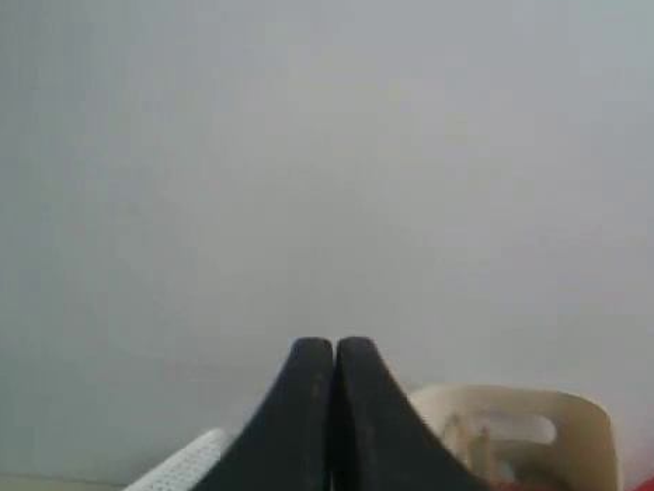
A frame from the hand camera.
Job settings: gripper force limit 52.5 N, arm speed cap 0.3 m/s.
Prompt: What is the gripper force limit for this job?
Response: 52.5 N

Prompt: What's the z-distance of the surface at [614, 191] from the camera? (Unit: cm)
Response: 58.1 cm

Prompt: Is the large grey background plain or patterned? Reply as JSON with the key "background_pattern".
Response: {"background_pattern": "plain"}

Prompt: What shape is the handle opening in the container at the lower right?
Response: It is a wide slot with rounded ends.

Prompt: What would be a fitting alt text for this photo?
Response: A robot gripper's dark fingers point toward a cream bin with a cut-out handle, in front of a plain grey wall.

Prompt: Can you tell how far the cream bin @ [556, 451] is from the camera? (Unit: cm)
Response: 65.2 cm

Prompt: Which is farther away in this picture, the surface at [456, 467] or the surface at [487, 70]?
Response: The surface at [487, 70]

